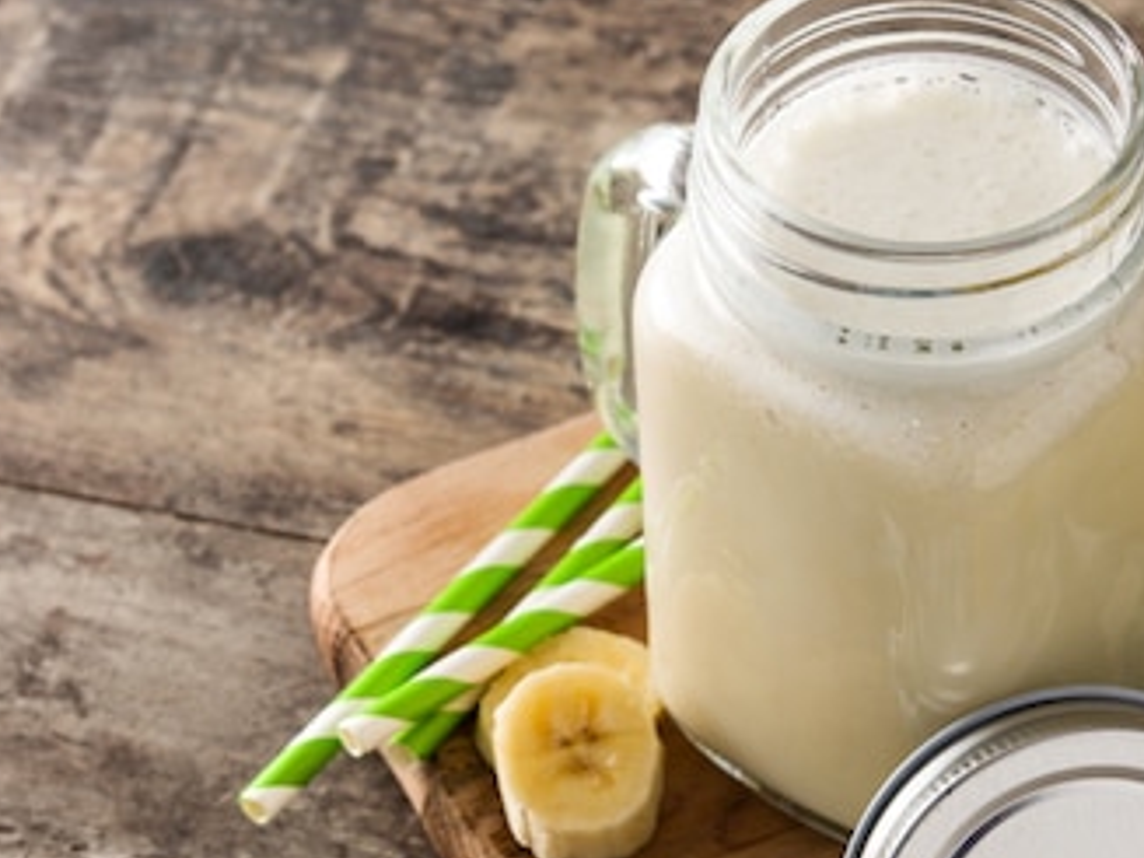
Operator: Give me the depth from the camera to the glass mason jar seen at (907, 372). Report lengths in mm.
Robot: ~601 mm
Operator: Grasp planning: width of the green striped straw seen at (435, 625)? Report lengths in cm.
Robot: ~0.7 cm
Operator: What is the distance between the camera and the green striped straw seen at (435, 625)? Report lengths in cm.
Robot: ~69.4 cm
